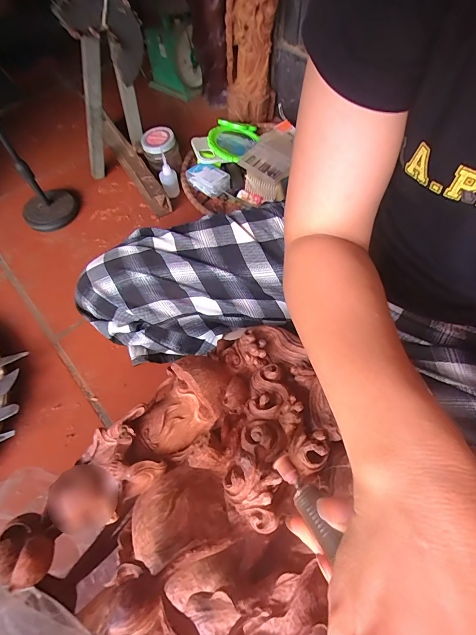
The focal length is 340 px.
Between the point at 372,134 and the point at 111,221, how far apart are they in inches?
24.52

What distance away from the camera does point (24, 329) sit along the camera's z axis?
580 millimetres

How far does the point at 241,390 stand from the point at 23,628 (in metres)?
0.228

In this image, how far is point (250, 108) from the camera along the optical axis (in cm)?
79.1

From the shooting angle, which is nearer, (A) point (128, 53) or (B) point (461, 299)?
(B) point (461, 299)

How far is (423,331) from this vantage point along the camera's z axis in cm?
37.4

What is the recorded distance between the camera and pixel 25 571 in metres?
0.251

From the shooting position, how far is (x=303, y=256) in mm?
269

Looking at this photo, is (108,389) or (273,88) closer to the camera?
(108,389)

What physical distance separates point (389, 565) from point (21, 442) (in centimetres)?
52.8

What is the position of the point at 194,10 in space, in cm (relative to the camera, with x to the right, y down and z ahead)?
(-9.4, -65.9, 72.8)

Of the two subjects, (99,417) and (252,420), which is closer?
(252,420)

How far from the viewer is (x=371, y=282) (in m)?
0.239

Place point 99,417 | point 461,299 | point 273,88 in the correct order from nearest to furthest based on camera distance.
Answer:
1. point 461,299
2. point 99,417
3. point 273,88

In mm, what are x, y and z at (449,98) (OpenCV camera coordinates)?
(116, -120, 185)

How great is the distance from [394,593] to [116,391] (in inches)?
19.31

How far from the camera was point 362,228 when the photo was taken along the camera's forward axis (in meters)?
0.277

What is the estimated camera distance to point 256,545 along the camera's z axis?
22.1 cm

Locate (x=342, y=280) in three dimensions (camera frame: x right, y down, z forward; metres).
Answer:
(0.072, -0.026, 0.234)

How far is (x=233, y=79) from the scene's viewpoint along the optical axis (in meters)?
0.778

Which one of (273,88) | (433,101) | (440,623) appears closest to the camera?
(440,623)

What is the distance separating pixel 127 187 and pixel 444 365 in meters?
0.698

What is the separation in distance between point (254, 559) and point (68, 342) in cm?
48.8
